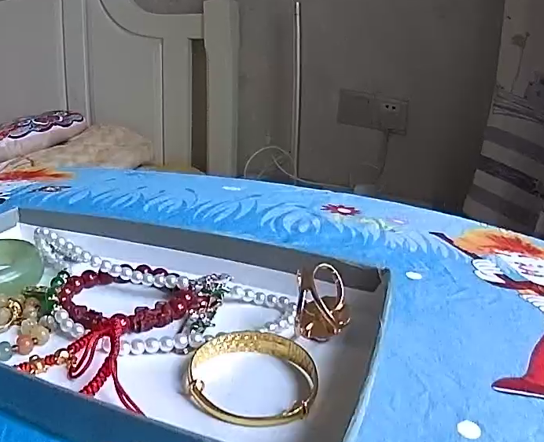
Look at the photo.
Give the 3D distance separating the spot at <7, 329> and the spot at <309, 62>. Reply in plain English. In the real scene, the spot at <7, 329> and the spot at <309, 62> are separated by 110.5cm, point to point.
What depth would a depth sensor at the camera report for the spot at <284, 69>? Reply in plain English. From the viewpoint of this photo, the spot at <284, 69> is 122.5cm away.
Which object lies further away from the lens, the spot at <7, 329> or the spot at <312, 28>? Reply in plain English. Between the spot at <7, 329> and the spot at <312, 28>, the greater distance from the camera belongs to the spot at <312, 28>.
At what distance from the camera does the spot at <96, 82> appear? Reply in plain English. The range from the camera to the spot at <96, 82> is 132.3cm.
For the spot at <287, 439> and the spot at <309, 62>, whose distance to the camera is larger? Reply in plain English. Comparing how far the spot at <287, 439> and the spot at <309, 62> are from the camera, the farther is the spot at <309, 62>.
